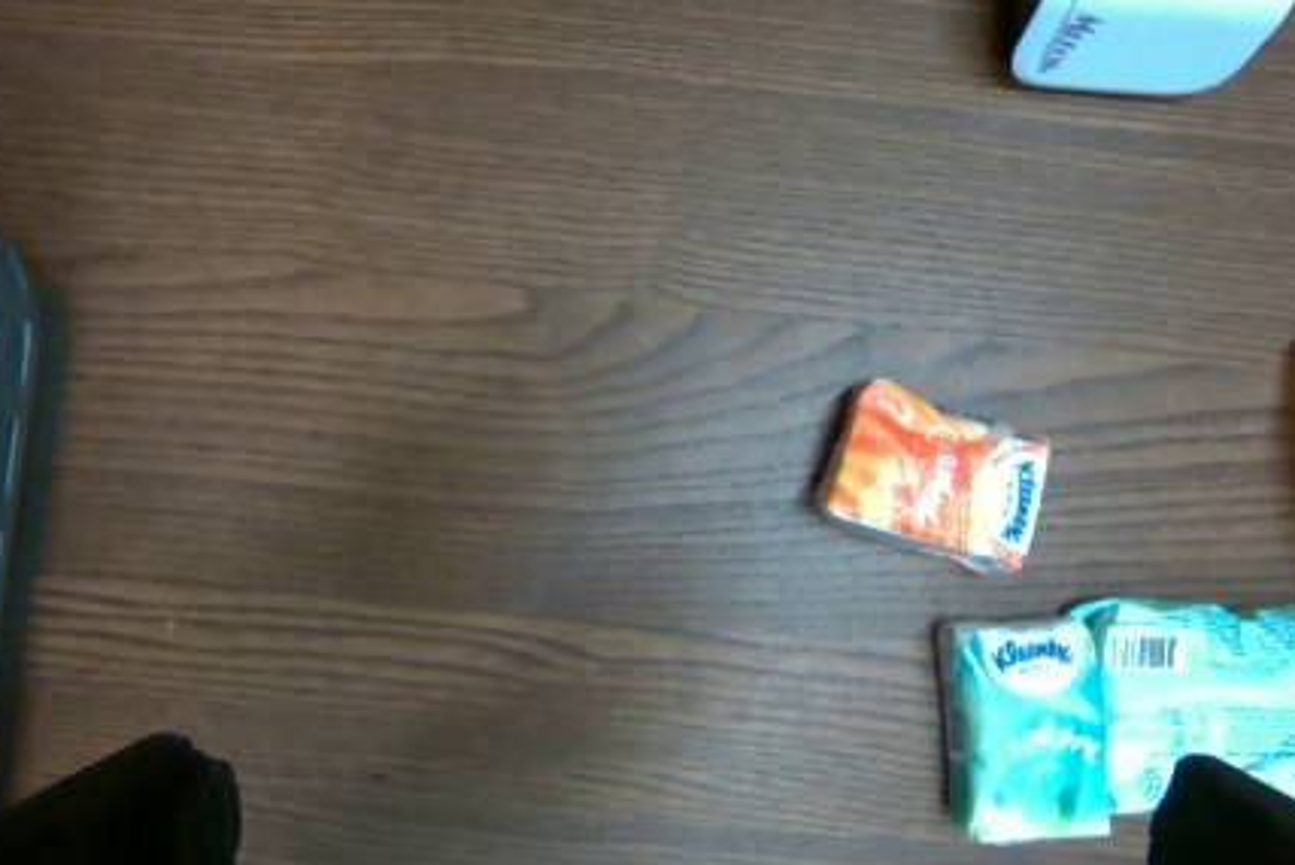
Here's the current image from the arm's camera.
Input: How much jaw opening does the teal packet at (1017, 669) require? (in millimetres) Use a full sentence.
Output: Side to side, the width of the teal packet at (1017, 669) is about 54 mm.
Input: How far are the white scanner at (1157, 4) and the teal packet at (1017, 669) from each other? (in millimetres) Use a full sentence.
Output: The white scanner at (1157, 4) and the teal packet at (1017, 669) sit about 237 mm from each other.
